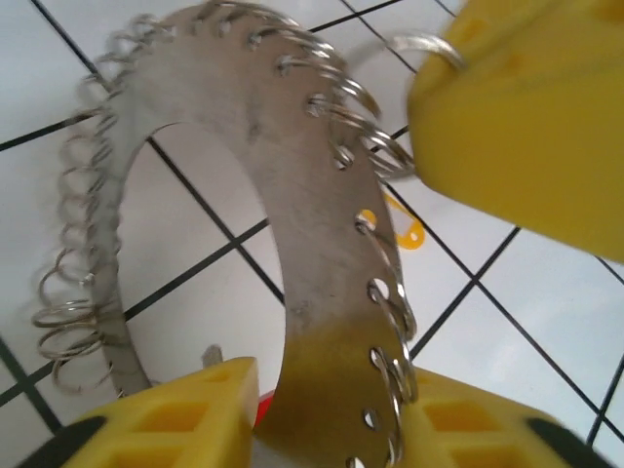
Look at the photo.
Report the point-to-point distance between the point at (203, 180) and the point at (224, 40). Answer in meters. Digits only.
0.128
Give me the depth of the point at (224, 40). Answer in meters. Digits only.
0.079
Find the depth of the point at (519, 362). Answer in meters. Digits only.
0.213
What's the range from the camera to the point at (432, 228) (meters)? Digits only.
0.234
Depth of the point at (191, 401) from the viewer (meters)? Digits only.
0.072
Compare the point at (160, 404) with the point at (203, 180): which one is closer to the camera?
point at (160, 404)
